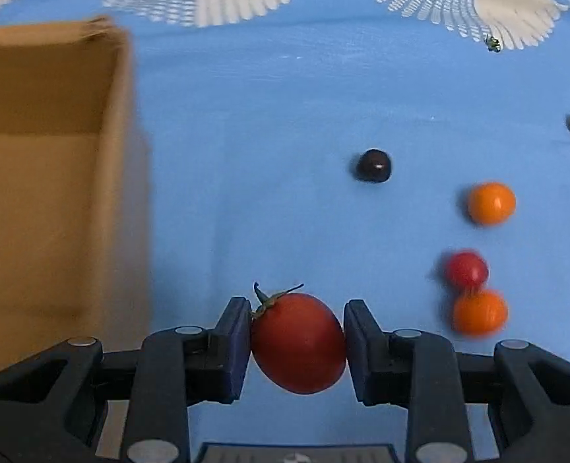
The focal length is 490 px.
Prompt: Can you tell how much farther the camera is from the spot at pixel 16,301 than from the spot at pixel 424,450? Don't use digits.
Response: twenty-one centimetres

Prompt: Point to a tomato.
Response: 299,342

